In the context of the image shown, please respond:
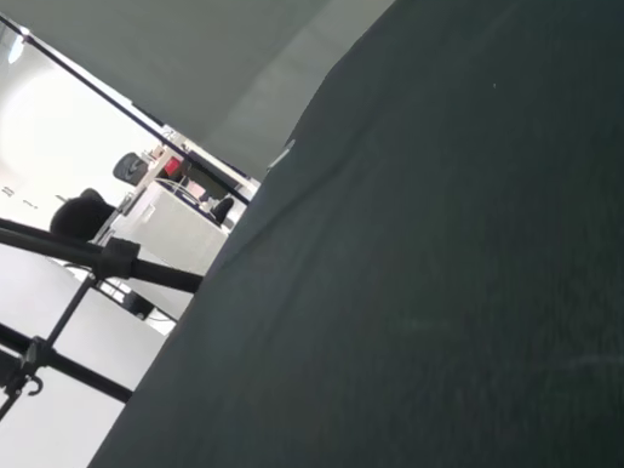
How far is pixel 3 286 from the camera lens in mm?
2207

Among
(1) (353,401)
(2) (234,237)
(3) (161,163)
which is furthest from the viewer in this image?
(3) (161,163)

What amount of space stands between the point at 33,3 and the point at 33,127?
6.937 meters

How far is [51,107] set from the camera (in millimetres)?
8464

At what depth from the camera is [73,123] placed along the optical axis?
333.99 inches

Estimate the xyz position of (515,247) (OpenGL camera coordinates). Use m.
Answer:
(0.065, -0.005, -0.237)

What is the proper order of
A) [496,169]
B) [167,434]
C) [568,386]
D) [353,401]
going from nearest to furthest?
[568,386] → [353,401] → [496,169] → [167,434]

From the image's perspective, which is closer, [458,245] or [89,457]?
[458,245]

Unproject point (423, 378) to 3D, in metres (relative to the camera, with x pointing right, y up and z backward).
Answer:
(0.035, -0.046, -0.232)

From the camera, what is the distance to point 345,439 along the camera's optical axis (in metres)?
0.250

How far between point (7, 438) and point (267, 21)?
1.313m

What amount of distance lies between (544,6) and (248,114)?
5.428 feet

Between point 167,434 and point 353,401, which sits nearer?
point 353,401

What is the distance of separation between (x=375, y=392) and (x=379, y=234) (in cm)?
11.6

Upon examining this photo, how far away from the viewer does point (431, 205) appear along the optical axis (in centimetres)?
32.3

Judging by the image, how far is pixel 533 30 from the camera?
360 mm

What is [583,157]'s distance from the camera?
0.240 m

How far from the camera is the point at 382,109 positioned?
1.723 feet

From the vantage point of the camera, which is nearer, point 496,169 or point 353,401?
point 353,401

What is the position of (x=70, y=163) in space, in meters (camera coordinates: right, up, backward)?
(-2.763, 0.812, -8.542)

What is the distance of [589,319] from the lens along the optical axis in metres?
0.184

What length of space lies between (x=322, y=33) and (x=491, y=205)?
5.051 feet

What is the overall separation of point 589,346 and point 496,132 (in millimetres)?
155
